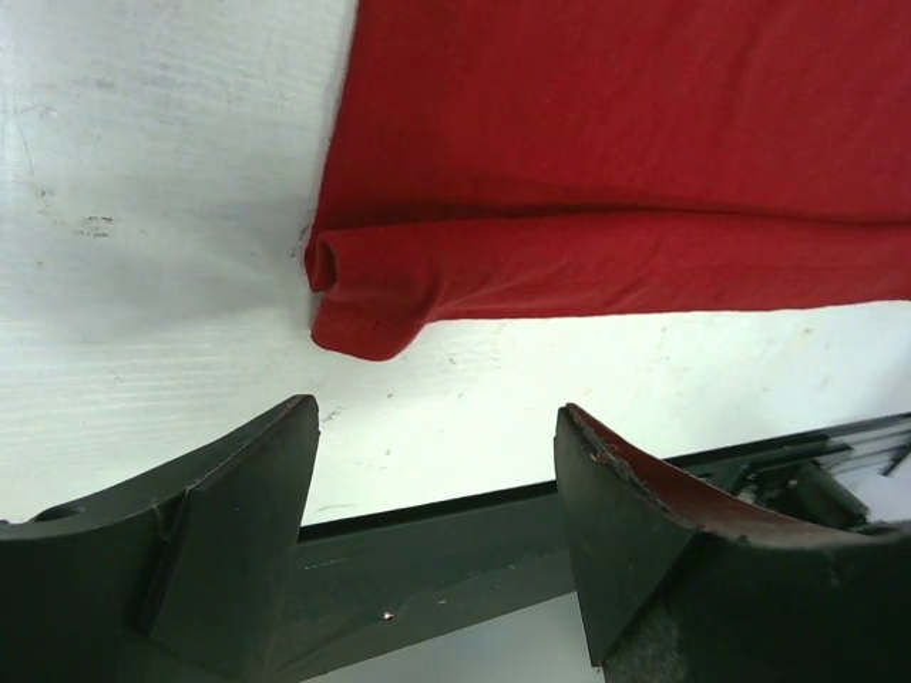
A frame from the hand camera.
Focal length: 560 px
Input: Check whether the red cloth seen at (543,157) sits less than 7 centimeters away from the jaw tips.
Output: No
